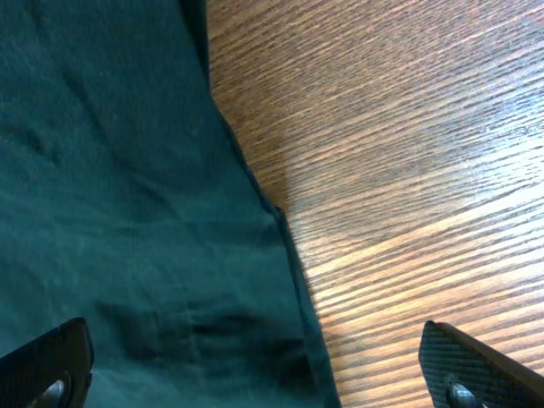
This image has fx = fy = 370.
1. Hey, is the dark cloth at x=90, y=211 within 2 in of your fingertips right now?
no
